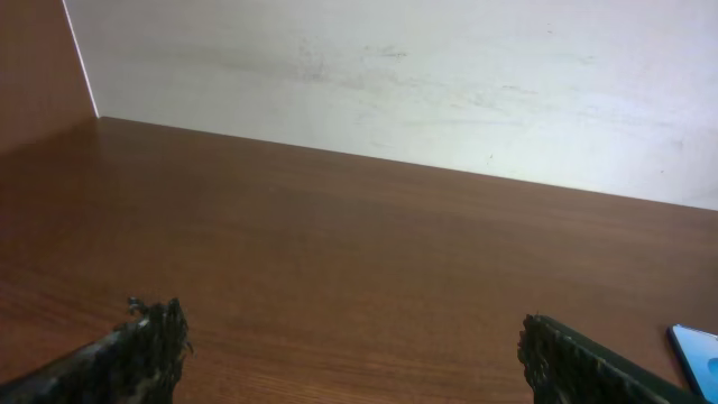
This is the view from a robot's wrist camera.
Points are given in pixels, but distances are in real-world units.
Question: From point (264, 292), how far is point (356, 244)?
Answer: Just about 0.122m.

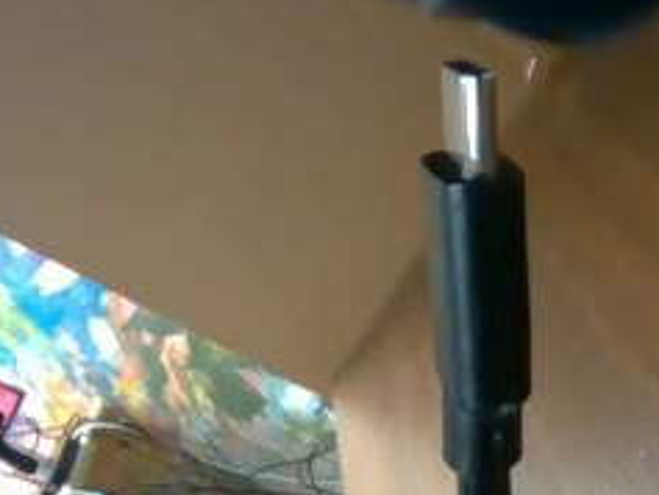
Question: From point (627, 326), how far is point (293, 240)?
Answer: Just about 0.450m.

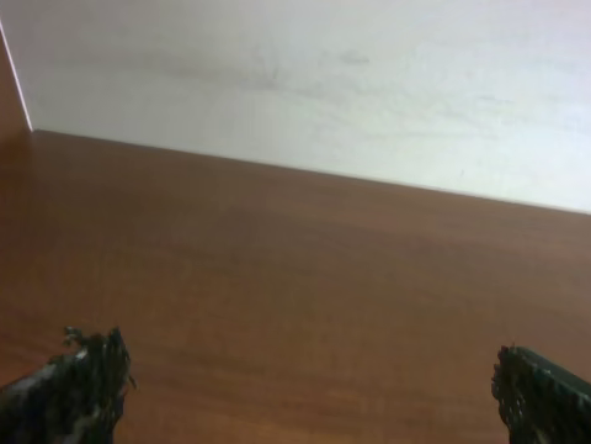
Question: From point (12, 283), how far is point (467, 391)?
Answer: Just about 0.396m.

